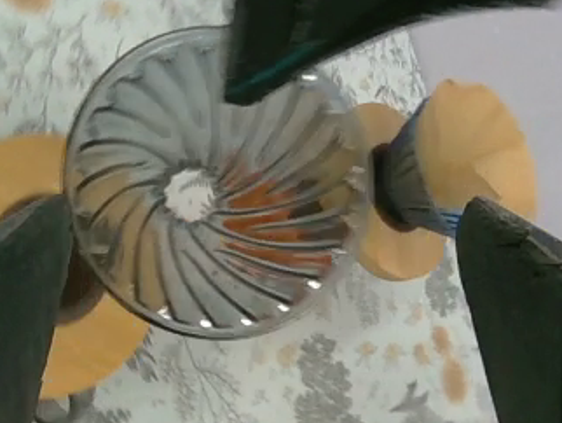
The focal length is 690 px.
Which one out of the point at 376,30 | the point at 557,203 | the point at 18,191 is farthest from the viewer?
the point at 557,203

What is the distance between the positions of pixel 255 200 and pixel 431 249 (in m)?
0.219

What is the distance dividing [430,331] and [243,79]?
49.2cm

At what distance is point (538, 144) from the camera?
72.0 cm

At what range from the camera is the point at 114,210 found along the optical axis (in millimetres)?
245

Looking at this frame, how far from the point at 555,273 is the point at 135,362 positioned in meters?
0.390

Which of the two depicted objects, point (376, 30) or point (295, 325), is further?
point (295, 325)

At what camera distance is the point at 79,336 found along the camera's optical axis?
0.319m

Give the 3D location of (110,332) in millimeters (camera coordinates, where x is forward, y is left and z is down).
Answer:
(330, 80, 56)

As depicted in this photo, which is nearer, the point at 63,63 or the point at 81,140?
the point at 81,140

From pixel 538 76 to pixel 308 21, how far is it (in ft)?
1.805

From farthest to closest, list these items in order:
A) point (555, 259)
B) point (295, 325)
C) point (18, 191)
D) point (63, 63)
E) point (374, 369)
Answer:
point (374, 369) → point (295, 325) → point (63, 63) → point (18, 191) → point (555, 259)

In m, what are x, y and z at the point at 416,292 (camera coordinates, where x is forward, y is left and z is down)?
(0.682, -0.132, 0.077)

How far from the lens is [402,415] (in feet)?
2.059

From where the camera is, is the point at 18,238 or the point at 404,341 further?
the point at 404,341

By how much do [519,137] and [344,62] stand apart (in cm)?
28.6

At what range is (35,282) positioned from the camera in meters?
0.127

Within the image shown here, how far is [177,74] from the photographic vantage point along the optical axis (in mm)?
248

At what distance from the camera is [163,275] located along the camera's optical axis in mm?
252

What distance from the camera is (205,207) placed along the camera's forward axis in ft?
0.921

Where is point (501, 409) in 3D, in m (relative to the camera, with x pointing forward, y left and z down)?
(0.128, -0.040, 0.035)

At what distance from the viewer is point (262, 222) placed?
277mm

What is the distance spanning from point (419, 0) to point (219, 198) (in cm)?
11.7
